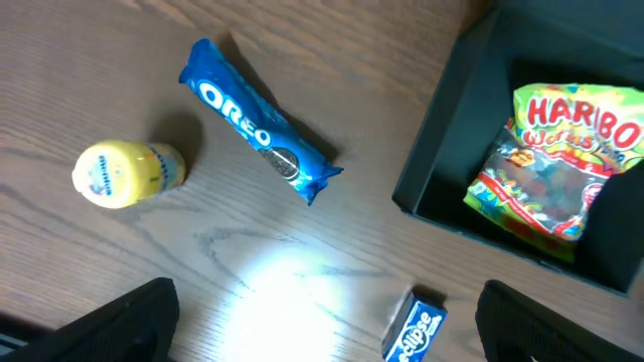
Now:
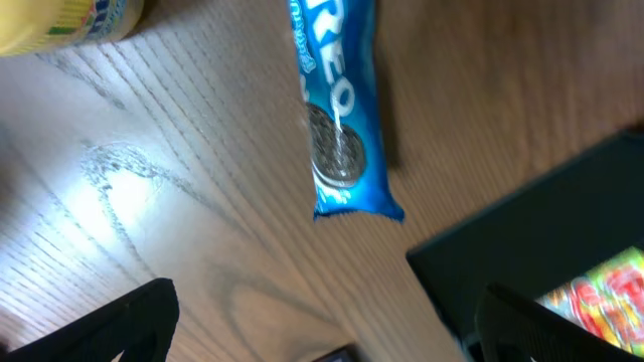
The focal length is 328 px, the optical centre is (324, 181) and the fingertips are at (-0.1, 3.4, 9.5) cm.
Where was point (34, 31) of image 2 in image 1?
[145, 182]
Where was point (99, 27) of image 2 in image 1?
[167, 175]
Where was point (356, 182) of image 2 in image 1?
[299, 168]
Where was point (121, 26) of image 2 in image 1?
[178, 173]
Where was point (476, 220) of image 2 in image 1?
[415, 150]
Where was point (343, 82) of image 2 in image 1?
[257, 131]
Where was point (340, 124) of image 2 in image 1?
[270, 148]
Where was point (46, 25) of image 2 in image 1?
[148, 178]
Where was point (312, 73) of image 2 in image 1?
[248, 138]
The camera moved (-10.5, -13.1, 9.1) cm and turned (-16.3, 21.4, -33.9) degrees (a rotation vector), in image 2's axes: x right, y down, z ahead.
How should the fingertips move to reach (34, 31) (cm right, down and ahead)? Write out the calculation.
Match in image 1: (145, 182)
Lens distortion: small
With the camera's turn undone = (145, 182) rotated by (16.3, -21.4, 33.9) degrees = (-10, -127)
Disparity in y = -127 − 31 = -158 px
Pixels from centre = -127 − 181 = -308 px
Depth = (focal length × move down − pixels from centre × move ahead) / disparity = (328 × (-13.1) − (-308) × 9.1) / (-158) = (-4296.8 − (-2802.8)) / (-158) = -1494 / (-158) = 9.5 cm
Right of the camera = (x − centre x) × depth / focal length = (34 − 324) × 9.5 / 328 = -8.4 cm
Down from the camera = (y − centre y) × depth / focal length = (31 − 181) × 9.5 / 328 = -4.3 cm
Offset = (right, down, depth) − fingertips = (-8.4, -4.3, 9.5) − (-0.1, 3.4, 9.5) = (-8.3, -7.7, 0.0) cm
Between the fingers? no
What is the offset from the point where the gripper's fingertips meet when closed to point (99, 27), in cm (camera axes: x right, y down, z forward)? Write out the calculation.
Match in image 1: (167, 175)
Lens distortion: small
With the camera's turn undone = (167, 175) rotated by (16.3, -21.4, 33.9) degrees = (32, -109)
Disparity in y = -109 − 27 = -136 px
Pixels from centre = -109 − 181 = -290 px
Depth = (focal length × move down − pixels from centre × move ahead) / disparity = (328 × (-13.1) − (-290) × 9.1) / (-136) = (-4296.8 − (-2639)) / (-136) = -1657.8 / (-136) = 12.2 cm
Right of the camera = (x − centre x) × depth / focal length = (99 − 324) × 12.2 / 328 = -8.4 cm
Down from the camera = (y − centre y) × depth / focal length = (27 − 181) × 12.2 / 328 = -5.7 cm
Offset = (right, down, depth) − fingertips = (-8.4, -5.7, 12.2) − (-0.1, 3.4, 9.5) = (-8.3, -9.1, 2.7) cm
Between the fingers? no
